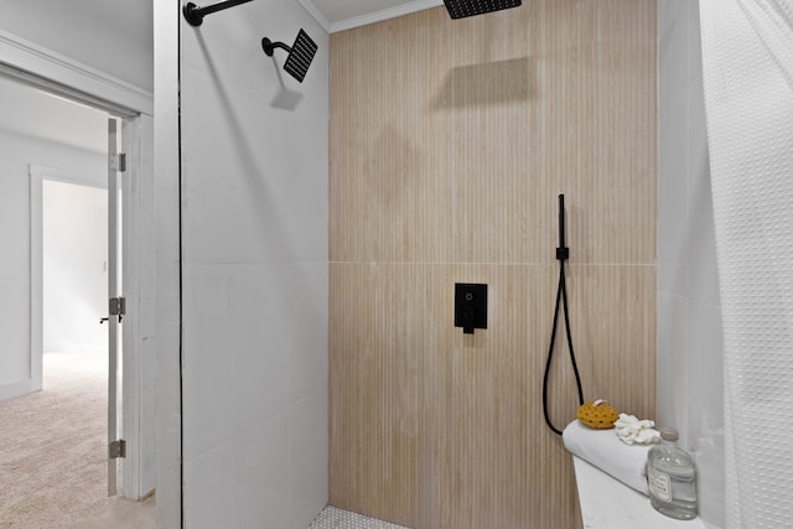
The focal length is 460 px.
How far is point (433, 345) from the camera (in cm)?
172.2
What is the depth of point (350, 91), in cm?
184.8
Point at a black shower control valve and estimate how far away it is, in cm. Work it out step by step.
Pixel: (470, 306)
Edge pixels: (470, 284), (471, 333)
Span in the image = √((471 − 470)² + (333 − 284)²) = 49 px
Physical span ≈ 17.8 cm
Distance = focal length × physical span / span in the image = 460 × 17.8 / 49 = 167.1 cm
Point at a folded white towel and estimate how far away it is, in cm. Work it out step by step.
Pixel: (608, 454)
Edge pixels: (565, 428), (646, 476)
Span in the image = √((646 − 565)² + (476 − 428)²) = 94 px
Physical span ≈ 25.5 cm
Distance = focal length × physical span / span in the image = 460 × 25.5 / 94 = 124.8 cm
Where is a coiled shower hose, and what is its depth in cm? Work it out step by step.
Pixel: (553, 333)
Edge pixels: (558, 432), (563, 195)
Span in the image = √((563 − 558)² + (432 − 195)²) = 237 px
Physical span ≈ 77.9 cm
Distance = focal length × physical span / span in the image = 460 × 77.9 / 237 = 151.2 cm
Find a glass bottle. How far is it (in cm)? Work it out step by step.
Pixel: (672, 477)
Edge pixels: (662, 428), (679, 519)
Span in the image = √((679 − 662)² + (519 − 428)²) = 93 px
Physical span ≈ 22.3 cm
Distance = focal length × physical span / span in the image = 460 × 22.3 / 93 = 110.3 cm
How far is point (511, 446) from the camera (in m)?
1.605
